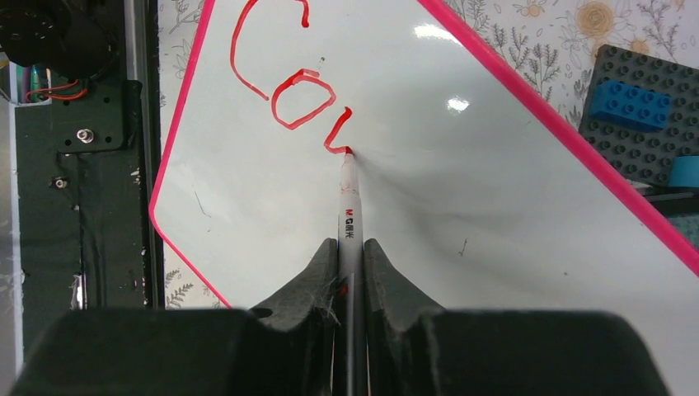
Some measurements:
what is distance of the board at column 461, row 198 to the camera
In inches, please. Just the number.
6.6
What's the distance to the partial stroke at column 291, row 81 from the camera position in inches? Just the number.
7.2
Which one is farther, camera-wise: point column 340, row 81 or point column 375, row 243?
point column 340, row 81
What's the depth of the white marker at column 350, row 206 in this frame in inches? Just the number.
6.0
What is the Euclidean distance between point column 403, row 101 and the board at column 461, row 198 in inches? Just the number.
2.0
What distance is point column 279, row 79 from the camera at in inches? Just the number.
7.3
quick check: point column 220, row 257 or point column 403, row 101 closer to cam?
point column 403, row 101
